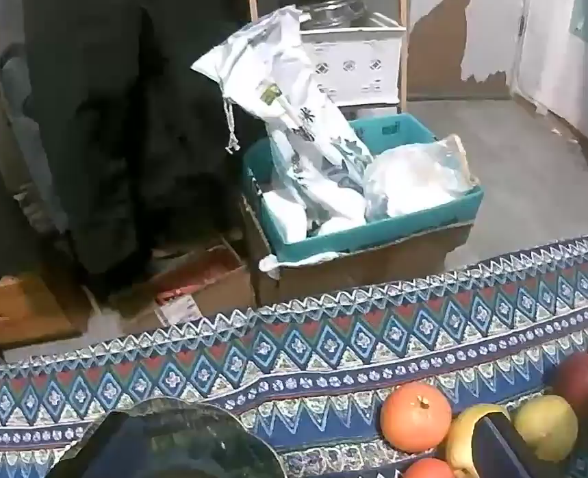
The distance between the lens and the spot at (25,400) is 15.1 inches.
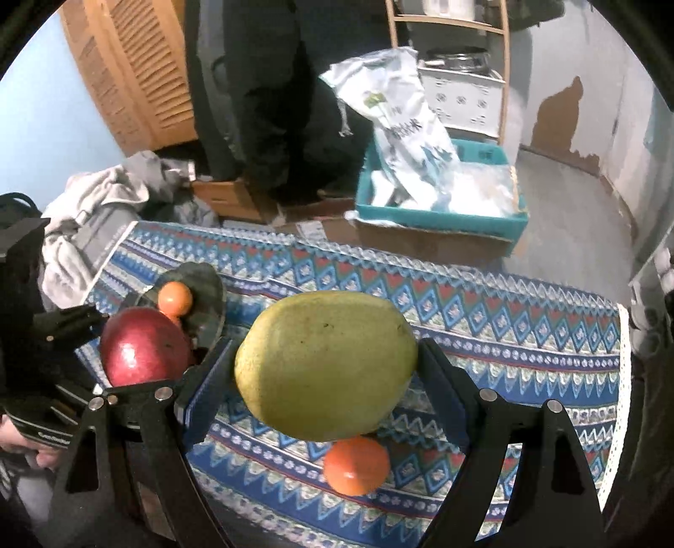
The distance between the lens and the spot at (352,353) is 3.4 inches.
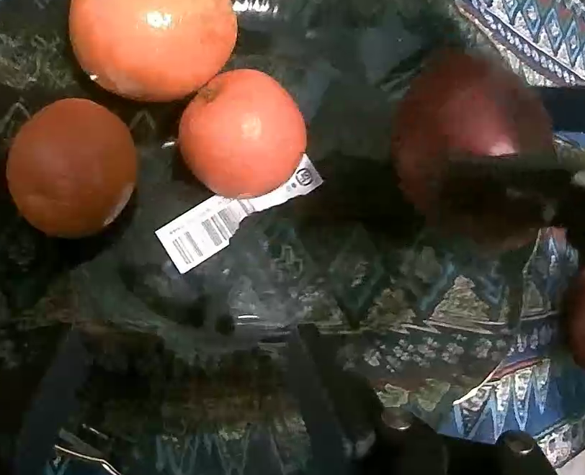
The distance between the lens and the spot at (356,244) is 7.8 inches.
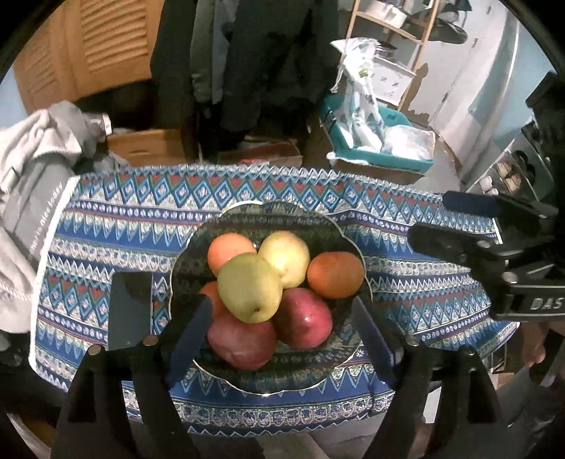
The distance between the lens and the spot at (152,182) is 12.4 inches.
